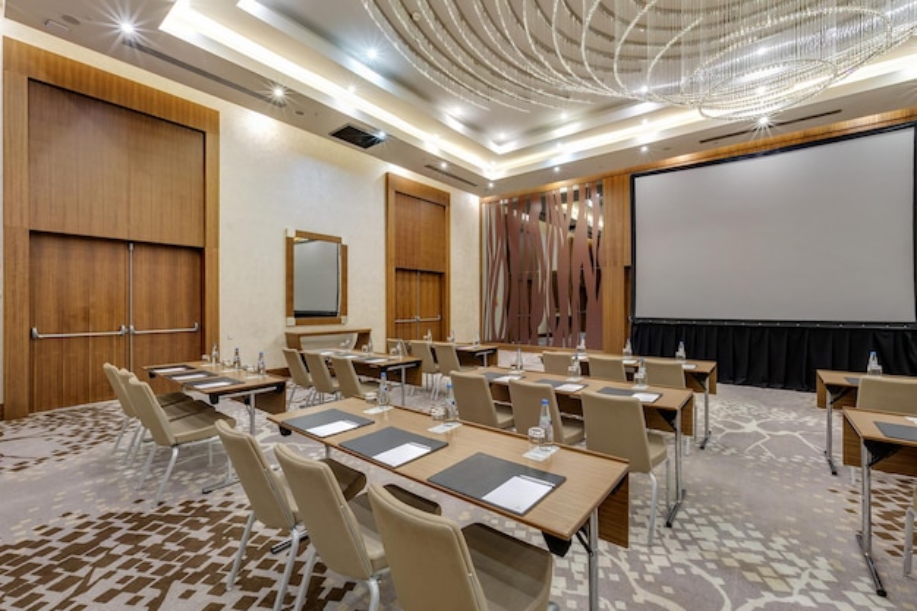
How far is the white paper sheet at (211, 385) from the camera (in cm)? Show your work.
Edges: (193, 387), (233, 382)
Physical size ≈ 33.2 cm
Apparent size = √((233 - 193)² + (387 - 382)²) = 40 px
Focal length ≈ 410 px
Depth = focal length × physical size / apparent size = 410 × 33.2 / 40 = 340.3 cm
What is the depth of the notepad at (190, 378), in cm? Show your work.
Edges: (172, 379), (208, 376)
Physical size ≈ 34.6 cm
Apparent size = √((208 - 172)² + (379 - 376)²) = 36 px
Depth = focal length × physical size / apparent size = 410 × 34.6 / 36 = 394.1 cm
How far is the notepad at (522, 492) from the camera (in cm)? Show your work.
Edges: (482, 499), (554, 485)
Physical size ≈ 27.4 cm
Apparent size = √((554 - 482)² + (499 - 485)²) = 73 px
Depth = focal length × physical size / apparent size = 410 × 27.4 / 73 = 153.9 cm
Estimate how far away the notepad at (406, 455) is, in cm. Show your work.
Edges: (372, 457), (432, 449)
Physical size ≈ 28.0 cm
Apparent size = √((432 - 372)² + (457 - 449)²) = 61 px
Depth = focal length × physical size / apparent size = 410 × 28.0 / 61 = 188.2 cm
